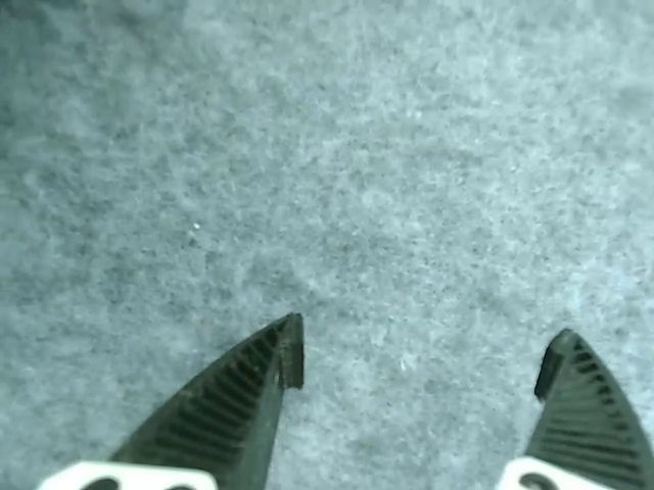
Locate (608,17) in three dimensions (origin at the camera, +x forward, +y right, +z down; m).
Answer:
(0.134, 0.078, -0.066)

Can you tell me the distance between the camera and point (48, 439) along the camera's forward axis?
0.118 m

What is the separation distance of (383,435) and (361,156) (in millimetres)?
77

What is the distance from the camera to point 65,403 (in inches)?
4.65

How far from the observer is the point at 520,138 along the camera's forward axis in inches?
5.16

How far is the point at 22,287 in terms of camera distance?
11.7 centimetres

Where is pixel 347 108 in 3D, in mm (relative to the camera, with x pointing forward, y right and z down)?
(126, 2, -37)

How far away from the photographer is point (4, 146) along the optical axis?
0.116 meters

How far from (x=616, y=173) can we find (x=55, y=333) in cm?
15.9

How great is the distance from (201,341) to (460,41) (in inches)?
4.26

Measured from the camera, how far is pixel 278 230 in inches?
4.88

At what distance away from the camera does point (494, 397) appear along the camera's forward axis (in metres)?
0.131

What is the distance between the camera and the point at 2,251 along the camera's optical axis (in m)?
0.116

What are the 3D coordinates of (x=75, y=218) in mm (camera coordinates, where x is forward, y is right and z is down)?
(118, -67, -6)

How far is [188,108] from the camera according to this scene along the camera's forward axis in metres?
0.121

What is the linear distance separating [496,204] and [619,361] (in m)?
0.059

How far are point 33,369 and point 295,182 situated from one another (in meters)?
0.082

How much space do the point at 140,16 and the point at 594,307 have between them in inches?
5.82
